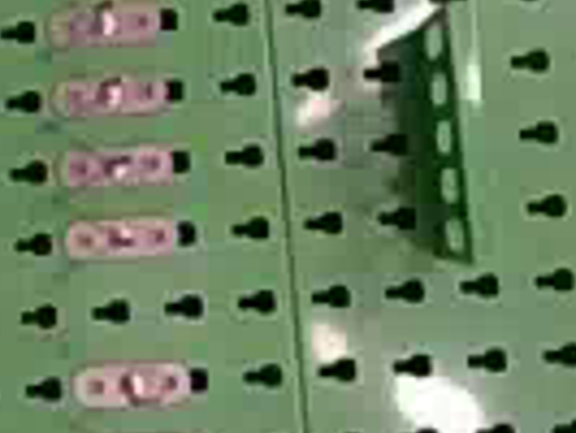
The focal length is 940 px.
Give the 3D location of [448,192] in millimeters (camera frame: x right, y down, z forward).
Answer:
(98, -16, 642)

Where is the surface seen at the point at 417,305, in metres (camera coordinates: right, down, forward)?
(0.082, 0.059, 0.675)

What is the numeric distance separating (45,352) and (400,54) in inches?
12.54

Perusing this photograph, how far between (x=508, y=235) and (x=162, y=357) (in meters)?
0.25

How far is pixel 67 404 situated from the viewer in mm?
637

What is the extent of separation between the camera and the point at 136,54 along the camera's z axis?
0.65 meters

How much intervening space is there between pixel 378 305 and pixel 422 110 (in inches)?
5.31

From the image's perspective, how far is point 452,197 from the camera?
64.1 cm

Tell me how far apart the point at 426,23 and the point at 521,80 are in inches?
3.56

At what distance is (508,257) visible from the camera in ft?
2.25

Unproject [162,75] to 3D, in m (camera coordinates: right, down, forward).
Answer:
(-0.087, -0.098, 0.649)

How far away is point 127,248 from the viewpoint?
25.04 inches

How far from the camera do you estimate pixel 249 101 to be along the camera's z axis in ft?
2.16

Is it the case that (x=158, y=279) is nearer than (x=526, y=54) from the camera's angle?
Yes

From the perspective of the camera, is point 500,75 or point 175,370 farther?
point 500,75

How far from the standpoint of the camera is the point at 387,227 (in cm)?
67.2

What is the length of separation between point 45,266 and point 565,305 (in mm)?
350

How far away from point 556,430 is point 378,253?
0.17 meters

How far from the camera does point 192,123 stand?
0.65m

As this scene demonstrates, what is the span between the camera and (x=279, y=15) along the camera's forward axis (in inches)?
26.09
